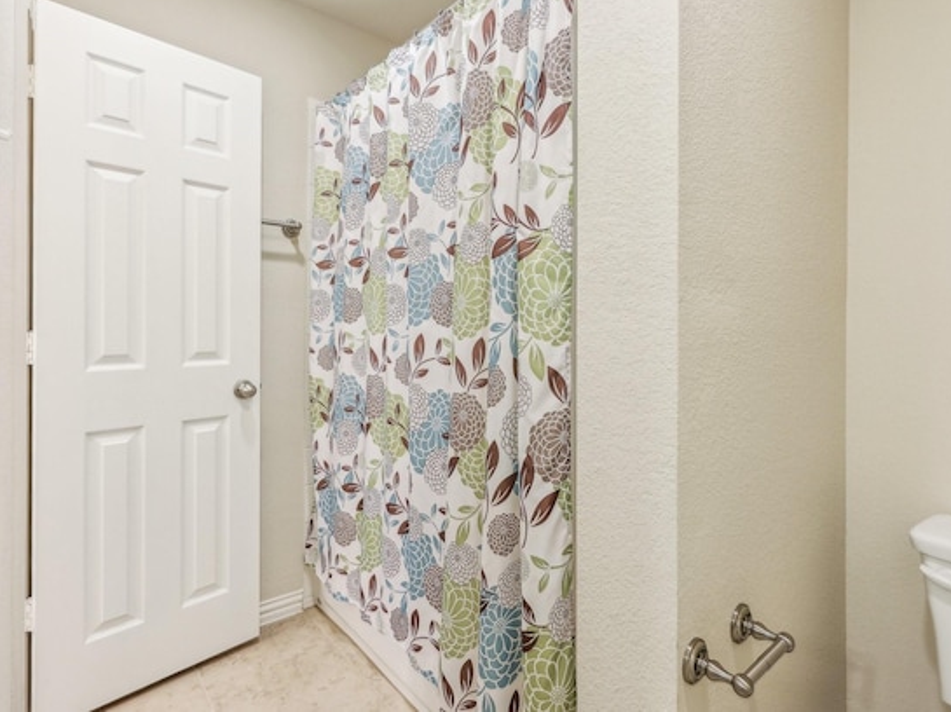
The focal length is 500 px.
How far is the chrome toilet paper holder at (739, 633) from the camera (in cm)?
70.7
